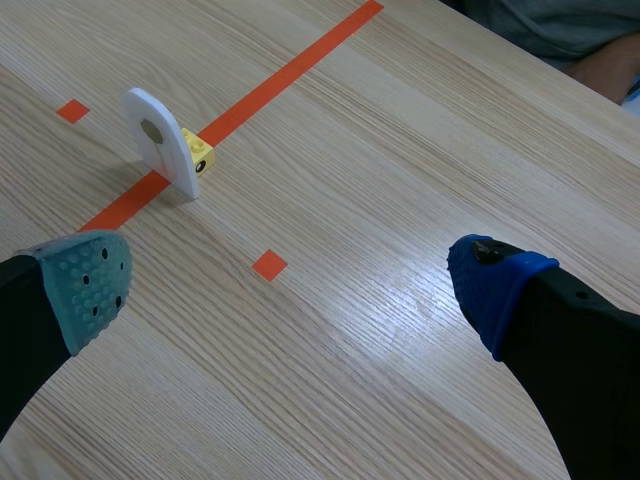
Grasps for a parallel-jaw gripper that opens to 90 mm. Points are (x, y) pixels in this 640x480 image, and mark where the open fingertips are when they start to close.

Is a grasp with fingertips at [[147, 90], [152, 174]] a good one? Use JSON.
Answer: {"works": true}

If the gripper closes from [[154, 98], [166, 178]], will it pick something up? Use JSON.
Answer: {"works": true}

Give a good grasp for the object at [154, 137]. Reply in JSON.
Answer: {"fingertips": [[137, 151], [183, 115]]}

